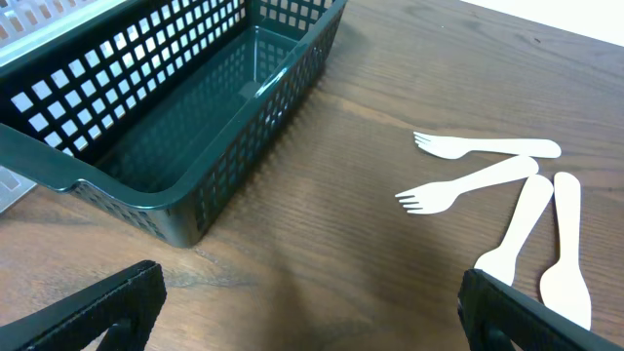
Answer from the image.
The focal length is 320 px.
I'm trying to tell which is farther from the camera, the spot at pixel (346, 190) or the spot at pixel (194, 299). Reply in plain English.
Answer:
Measured from the camera, the farther of the spot at pixel (346, 190) and the spot at pixel (194, 299) is the spot at pixel (346, 190).
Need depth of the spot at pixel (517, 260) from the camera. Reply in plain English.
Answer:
Relative to the camera, the spot at pixel (517, 260) sits at a depth of 23.8 cm.
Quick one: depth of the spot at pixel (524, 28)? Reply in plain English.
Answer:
The depth at the spot at pixel (524, 28) is 47.4 cm.
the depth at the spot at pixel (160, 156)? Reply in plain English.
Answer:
The spot at pixel (160, 156) lies at roughly 24.8 cm from the camera.
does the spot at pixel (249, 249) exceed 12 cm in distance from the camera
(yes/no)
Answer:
yes
